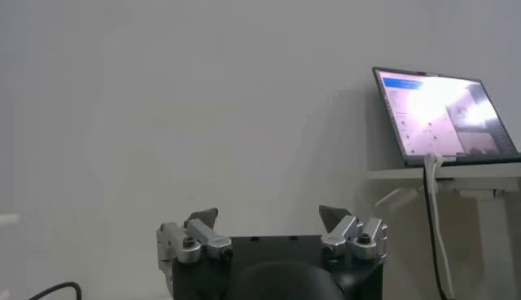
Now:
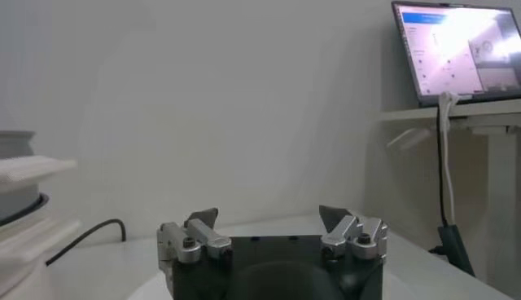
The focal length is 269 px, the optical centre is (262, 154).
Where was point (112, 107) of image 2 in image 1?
[89, 155]
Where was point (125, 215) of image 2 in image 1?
[85, 277]
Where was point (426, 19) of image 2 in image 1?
[405, 85]
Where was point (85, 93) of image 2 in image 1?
[62, 140]
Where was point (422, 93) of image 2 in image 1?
[407, 153]
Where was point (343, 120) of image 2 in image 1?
[330, 177]
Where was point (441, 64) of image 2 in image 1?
[423, 126]
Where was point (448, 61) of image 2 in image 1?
[430, 124]
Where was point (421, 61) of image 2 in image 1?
[403, 122]
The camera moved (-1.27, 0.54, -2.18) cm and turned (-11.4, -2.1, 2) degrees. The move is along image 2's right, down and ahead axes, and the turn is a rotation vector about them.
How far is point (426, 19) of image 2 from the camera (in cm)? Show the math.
Same point in image 1: (405, 85)
Lens distortion: small
With the camera's turn undone = (405, 85) rotated by (11.4, 2.1, -2) degrees = (426, 16)
Shift in y = 16 - 19 = -3 px, too small to triangulate
Depth by eye ≈ 58.9 cm
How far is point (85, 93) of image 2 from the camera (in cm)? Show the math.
Same point in image 1: (62, 140)
Lens distortion: small
With the camera's turn undone = (62, 140) rotated by (11.4, 2.1, -2) degrees = (70, 93)
Shift in x = 70 - 85 = -15 px
Pixels from centre = 70 - 262 = -192 px
Depth = (focal length · move right - pixels from centre · move ahead) / shift = (269 · (-1.27) - (-192) · (-2.18)) / (-15) = (-341.63 - 418.56) / (-15) = -760.19 / (-15) = 50.7 cm
